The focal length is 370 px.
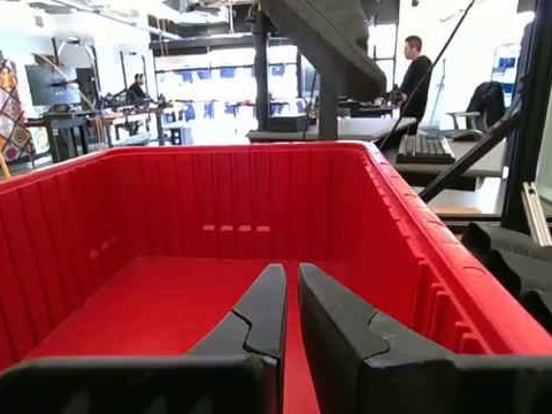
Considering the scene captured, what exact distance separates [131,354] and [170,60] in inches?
250.71

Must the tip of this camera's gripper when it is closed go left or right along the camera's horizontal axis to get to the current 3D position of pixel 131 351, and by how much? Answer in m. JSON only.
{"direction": "left", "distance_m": 0.180}

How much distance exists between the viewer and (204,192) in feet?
2.140

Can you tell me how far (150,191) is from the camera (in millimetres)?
660

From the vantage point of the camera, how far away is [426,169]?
1.067 meters

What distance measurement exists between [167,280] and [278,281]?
55.3 centimetres

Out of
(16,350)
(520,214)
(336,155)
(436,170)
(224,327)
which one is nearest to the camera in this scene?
(224,327)

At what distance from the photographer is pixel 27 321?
0.420 metres

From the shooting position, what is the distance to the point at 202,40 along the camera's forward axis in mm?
5994

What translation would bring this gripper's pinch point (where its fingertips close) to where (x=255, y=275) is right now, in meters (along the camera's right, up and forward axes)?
(-0.038, -0.093, 0.504)

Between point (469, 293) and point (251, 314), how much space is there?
121mm

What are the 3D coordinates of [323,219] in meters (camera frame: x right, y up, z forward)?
(0.080, -0.021, 0.640)

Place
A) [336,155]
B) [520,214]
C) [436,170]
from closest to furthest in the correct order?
[336,155] < [520,214] < [436,170]

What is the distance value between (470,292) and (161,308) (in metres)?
0.453

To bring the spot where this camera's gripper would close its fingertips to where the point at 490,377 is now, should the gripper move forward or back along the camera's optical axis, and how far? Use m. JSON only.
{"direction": "back", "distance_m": 0.073}

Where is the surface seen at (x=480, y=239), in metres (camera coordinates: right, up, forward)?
(0.316, -0.051, 0.593)

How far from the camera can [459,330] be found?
0.155 m

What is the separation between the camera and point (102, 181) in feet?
1.923

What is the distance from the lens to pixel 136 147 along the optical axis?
0.655 metres

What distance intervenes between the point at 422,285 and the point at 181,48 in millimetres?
6617

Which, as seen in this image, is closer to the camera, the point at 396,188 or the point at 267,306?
the point at 267,306

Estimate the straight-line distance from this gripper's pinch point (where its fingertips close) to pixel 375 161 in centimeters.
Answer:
37.2

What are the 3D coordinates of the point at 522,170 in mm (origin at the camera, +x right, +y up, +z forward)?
(477, 70, 744)

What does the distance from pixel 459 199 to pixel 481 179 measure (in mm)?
138

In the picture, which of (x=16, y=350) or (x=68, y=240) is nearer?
(x=16, y=350)

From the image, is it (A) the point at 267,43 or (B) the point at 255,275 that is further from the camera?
(A) the point at 267,43

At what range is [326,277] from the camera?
0.094 metres
